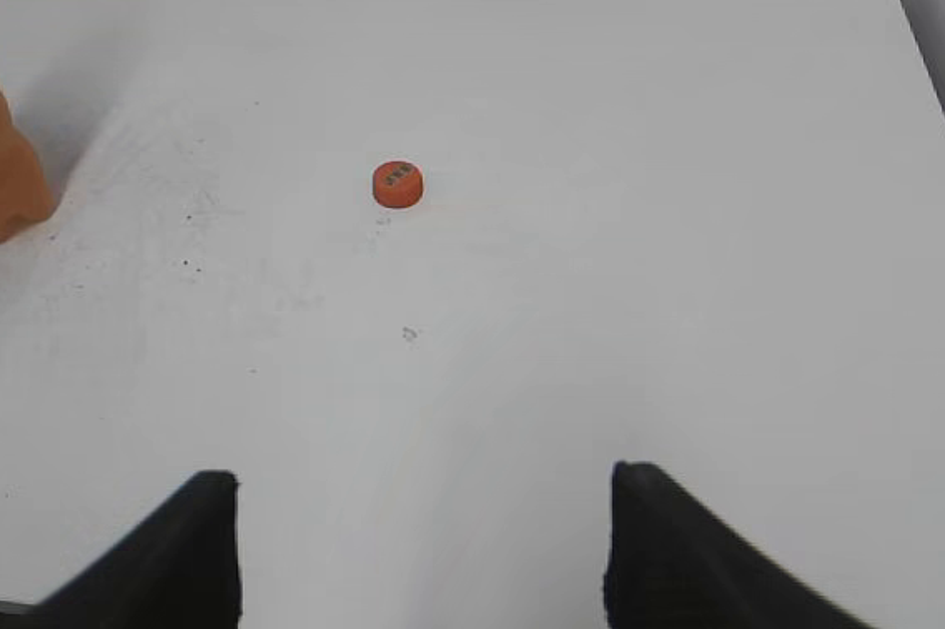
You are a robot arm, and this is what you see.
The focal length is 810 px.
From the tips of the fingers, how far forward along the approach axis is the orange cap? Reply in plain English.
Roughly 37.1 centimeters ahead of the tips.
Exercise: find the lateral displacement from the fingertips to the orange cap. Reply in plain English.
Something like 1.1 centimeters to the left.
